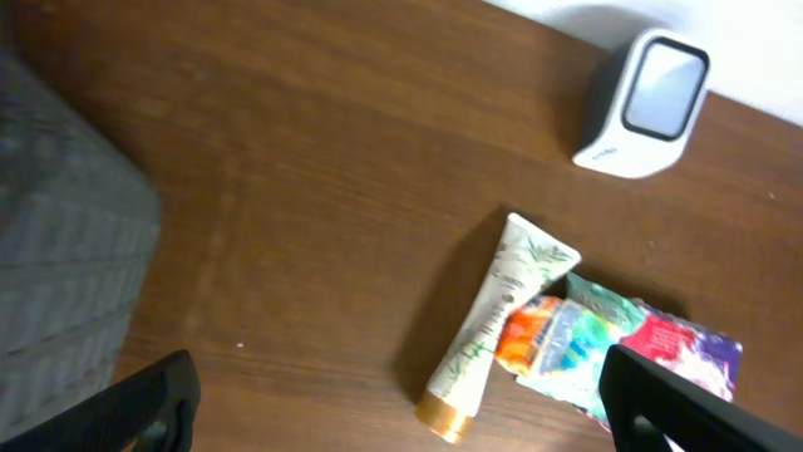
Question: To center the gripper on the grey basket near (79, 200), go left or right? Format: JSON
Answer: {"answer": "left"}

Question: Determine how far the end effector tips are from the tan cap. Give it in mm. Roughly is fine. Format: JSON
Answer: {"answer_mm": 292}

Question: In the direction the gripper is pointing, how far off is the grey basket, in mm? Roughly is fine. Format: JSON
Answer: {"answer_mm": 96}

